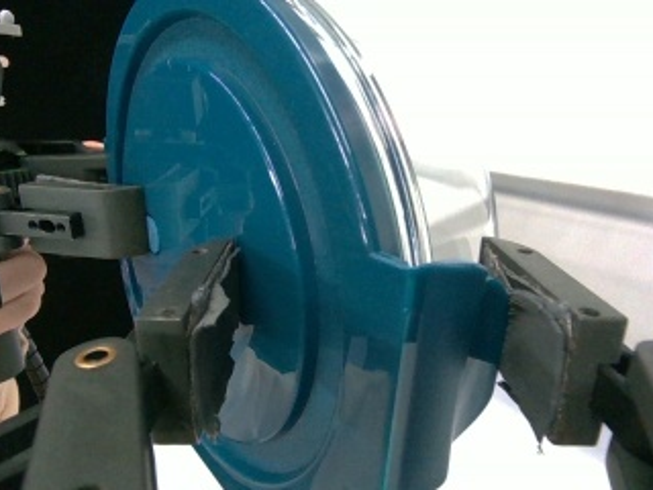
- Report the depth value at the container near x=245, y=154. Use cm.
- Maybe 8.8cm.
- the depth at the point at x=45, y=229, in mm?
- I'd estimate 142mm.
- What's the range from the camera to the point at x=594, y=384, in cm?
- Looks like 6.7cm.
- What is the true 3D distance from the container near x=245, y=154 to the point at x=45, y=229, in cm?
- I get 9.4cm.
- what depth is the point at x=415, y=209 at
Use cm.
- Approximately 7.0cm.
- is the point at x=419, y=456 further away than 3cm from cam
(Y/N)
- Y
